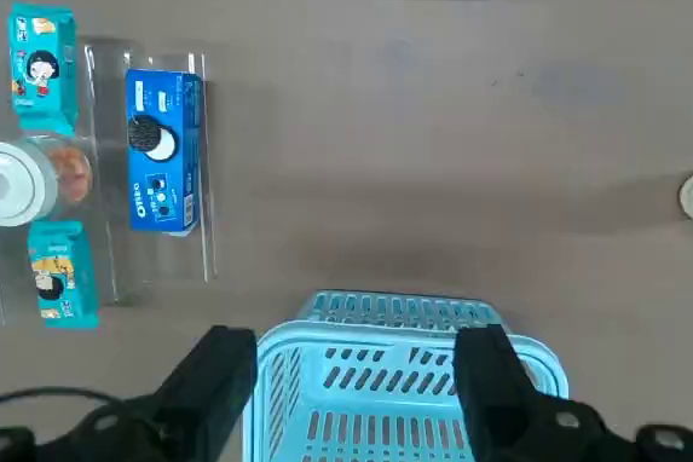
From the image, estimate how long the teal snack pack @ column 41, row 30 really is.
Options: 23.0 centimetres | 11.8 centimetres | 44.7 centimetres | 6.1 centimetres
11.8 centimetres
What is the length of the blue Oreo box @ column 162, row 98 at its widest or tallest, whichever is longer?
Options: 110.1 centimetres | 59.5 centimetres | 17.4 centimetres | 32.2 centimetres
17.4 centimetres
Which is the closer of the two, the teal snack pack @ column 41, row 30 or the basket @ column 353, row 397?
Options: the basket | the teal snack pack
the teal snack pack
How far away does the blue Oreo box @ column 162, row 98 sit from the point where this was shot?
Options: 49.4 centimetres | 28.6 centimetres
49.4 centimetres
